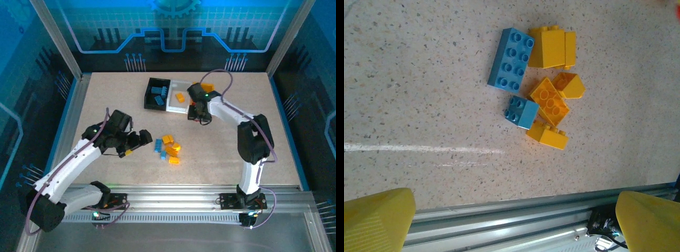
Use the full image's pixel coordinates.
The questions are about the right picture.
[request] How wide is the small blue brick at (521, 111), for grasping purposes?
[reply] About 3.6 centimetres.
